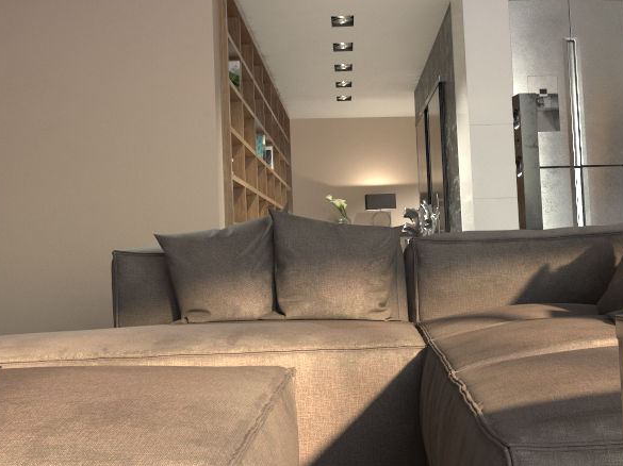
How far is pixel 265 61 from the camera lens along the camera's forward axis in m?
8.99

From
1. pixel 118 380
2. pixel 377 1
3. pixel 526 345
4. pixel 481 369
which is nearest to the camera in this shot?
pixel 118 380

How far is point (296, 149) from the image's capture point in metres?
13.0

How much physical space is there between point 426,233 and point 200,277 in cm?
125

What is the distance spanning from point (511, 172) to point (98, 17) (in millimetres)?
2910

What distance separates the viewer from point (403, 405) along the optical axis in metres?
2.56

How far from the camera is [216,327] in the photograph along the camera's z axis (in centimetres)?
287

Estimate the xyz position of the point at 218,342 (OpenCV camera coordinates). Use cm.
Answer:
(-26, 31, 267)

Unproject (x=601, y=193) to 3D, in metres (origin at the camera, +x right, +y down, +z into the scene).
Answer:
(2.02, -0.28, 6.46)

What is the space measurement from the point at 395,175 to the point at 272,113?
3691mm

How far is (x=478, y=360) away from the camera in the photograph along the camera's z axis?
198 cm

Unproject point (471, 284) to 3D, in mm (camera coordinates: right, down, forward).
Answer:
(556, 179, 3251)

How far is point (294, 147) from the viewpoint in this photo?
1295cm

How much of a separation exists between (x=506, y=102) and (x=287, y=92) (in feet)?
15.5

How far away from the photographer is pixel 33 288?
227 inches

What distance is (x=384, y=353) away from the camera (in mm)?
2580

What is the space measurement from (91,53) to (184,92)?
63 cm

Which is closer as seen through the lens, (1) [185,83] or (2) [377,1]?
(1) [185,83]

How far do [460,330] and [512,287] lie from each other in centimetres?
65

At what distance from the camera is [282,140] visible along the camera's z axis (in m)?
11.6

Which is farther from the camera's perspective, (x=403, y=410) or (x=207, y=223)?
(x=207, y=223)

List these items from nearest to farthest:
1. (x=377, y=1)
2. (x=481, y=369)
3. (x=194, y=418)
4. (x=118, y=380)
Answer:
(x=194, y=418) → (x=118, y=380) → (x=481, y=369) → (x=377, y=1)

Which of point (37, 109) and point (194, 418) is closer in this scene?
point (194, 418)
